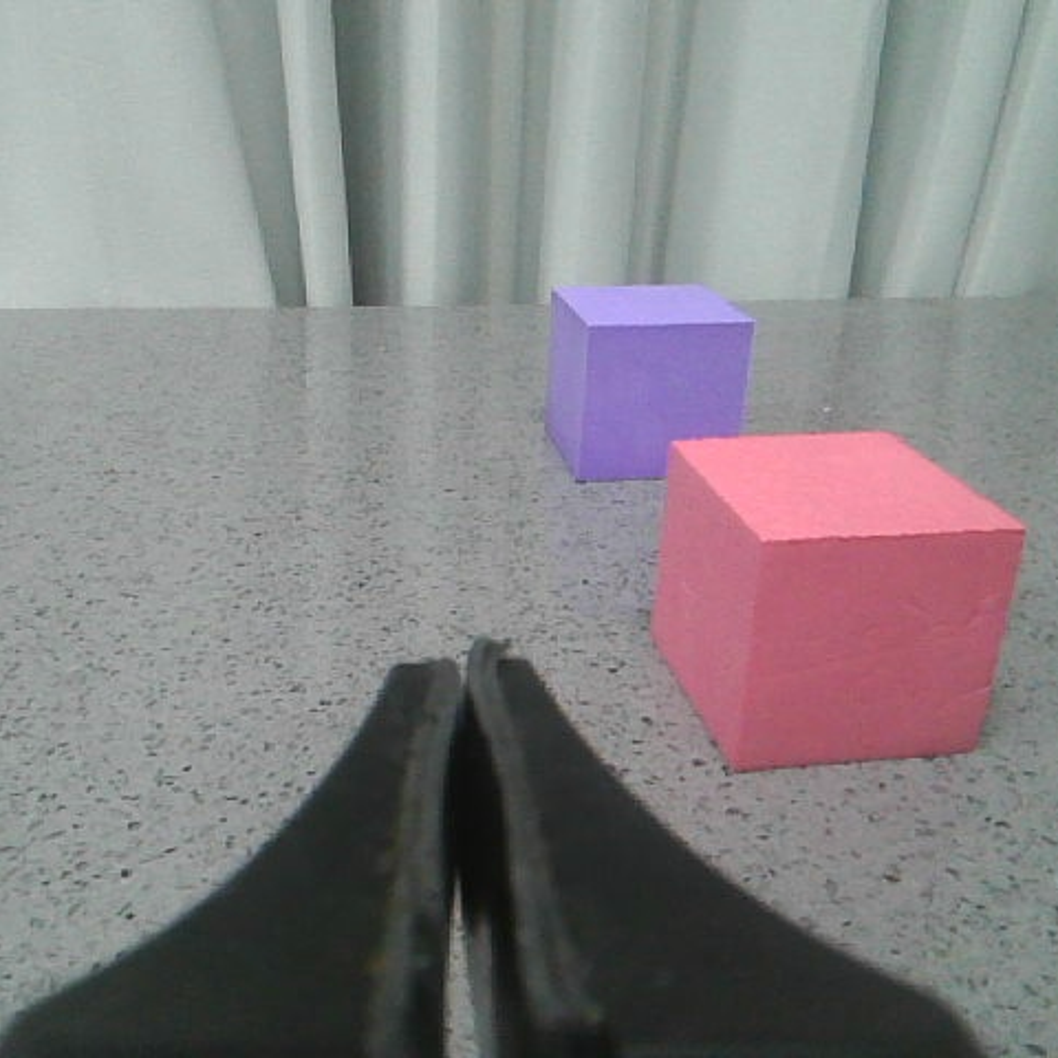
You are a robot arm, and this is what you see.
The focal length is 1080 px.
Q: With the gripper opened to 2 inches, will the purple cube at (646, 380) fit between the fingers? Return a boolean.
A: false
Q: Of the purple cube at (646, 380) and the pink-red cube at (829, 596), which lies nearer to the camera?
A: The pink-red cube is nearer the lens.
